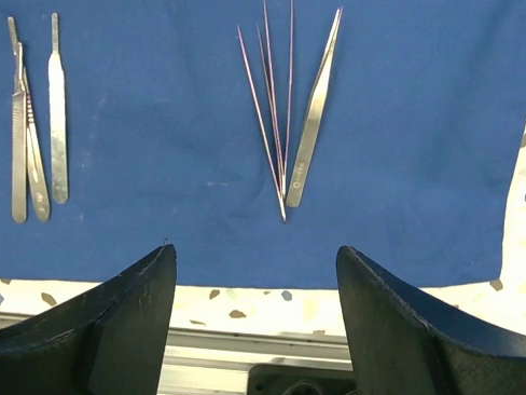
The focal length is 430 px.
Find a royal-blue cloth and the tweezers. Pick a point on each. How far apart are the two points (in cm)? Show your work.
Royal-blue cloth: at (443, 28), depth: about 26.6 cm
Tweezers: at (319, 93), depth: about 27.7 cm
Offset in the image plane: about 8.7 cm
Depth offset = 27.7 - 26.6 = 1.1 cm
Straight-line distance = sqrt(offset in the image plane^2 + depth offset^2) = sqrt(8.7^2 + 1.1^2) = 8.8 cm
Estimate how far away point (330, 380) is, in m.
0.34
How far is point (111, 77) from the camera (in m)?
0.28
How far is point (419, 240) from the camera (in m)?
0.31
